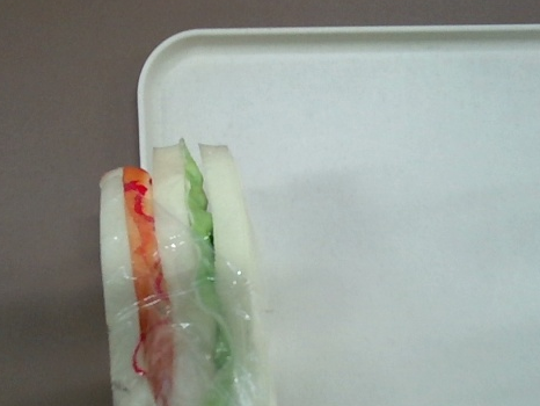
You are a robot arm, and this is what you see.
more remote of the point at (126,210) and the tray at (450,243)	the tray at (450,243)
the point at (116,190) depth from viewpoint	14.0cm
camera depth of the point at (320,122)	25.6cm
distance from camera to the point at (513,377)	25.5cm
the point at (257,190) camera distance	25.2cm
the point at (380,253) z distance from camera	25.4cm
